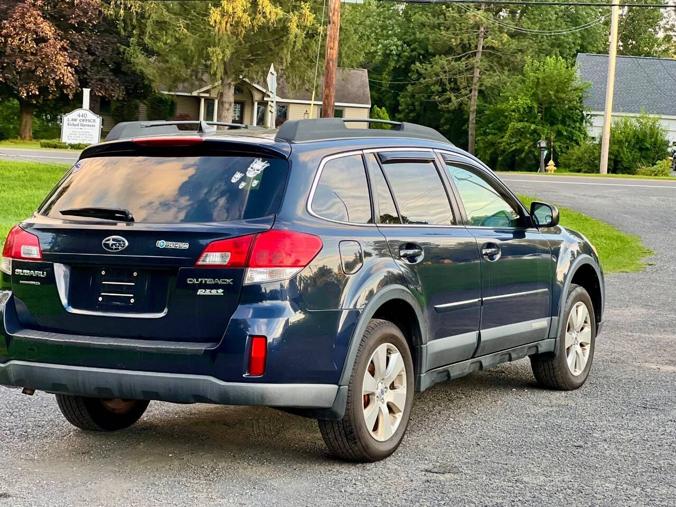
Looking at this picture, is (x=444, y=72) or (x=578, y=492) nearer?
(x=578, y=492)

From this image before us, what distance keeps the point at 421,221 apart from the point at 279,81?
53947 mm

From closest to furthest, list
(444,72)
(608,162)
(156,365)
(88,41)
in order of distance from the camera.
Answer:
(156,365), (608,162), (88,41), (444,72)

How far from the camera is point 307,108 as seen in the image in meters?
63.1

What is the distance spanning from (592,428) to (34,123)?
170 ft

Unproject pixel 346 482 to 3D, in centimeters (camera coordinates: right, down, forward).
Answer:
(4, 113, 489)

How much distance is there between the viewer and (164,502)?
4.50 m

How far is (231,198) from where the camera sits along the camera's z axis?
4.84 metres

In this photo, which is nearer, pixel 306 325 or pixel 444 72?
pixel 306 325

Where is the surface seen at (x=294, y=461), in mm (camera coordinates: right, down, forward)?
(-228, 1101, 5258)

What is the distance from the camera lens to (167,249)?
4.70 meters

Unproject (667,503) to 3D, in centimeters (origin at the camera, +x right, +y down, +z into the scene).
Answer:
(154, 117, 464)

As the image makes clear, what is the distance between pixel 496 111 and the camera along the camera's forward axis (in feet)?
187

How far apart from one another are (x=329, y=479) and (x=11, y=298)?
1875 millimetres

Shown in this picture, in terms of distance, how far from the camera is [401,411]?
540 cm

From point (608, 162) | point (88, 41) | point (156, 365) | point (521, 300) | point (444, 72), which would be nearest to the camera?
point (156, 365)

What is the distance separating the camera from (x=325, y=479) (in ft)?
16.2

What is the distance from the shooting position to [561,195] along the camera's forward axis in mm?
25812

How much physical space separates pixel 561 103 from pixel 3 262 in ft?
158

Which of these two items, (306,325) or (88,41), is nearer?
(306,325)

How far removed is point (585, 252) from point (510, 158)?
48.1m

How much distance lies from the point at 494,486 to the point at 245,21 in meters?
40.9

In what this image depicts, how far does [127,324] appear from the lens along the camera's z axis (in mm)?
4762
